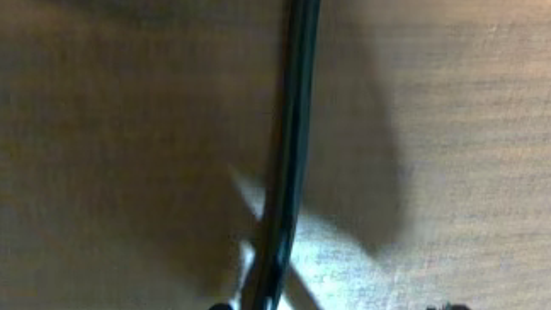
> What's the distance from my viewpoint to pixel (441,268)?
11.3 centimeters
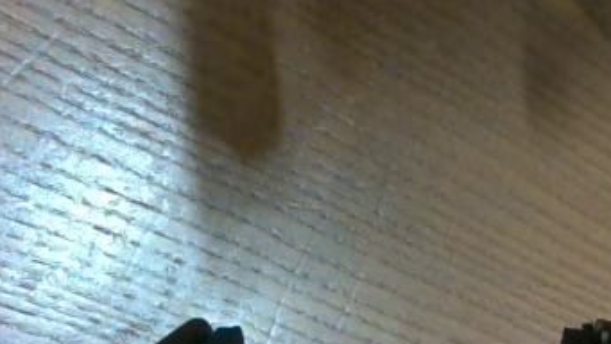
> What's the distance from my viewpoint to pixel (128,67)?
12.1 centimeters
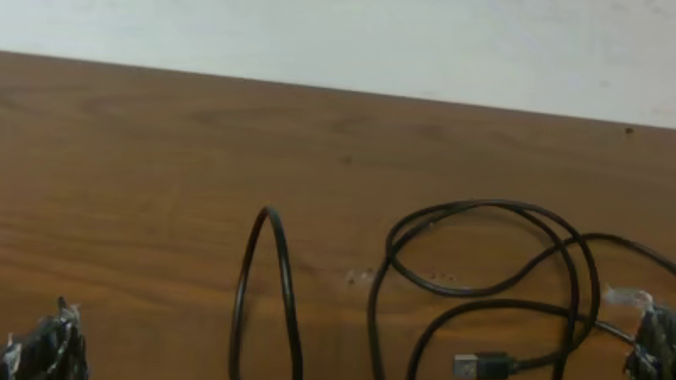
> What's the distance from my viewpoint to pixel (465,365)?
31.0 centimeters
